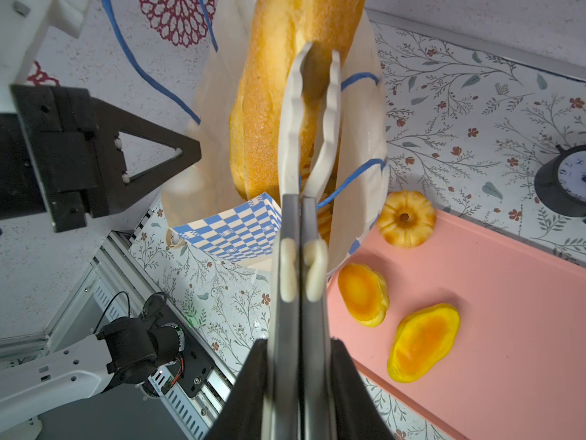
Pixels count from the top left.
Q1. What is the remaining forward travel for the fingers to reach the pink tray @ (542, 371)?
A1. ~14 cm

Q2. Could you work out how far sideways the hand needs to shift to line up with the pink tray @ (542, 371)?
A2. right: 32 cm

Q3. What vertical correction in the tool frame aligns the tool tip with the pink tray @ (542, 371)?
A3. down: 23 cm

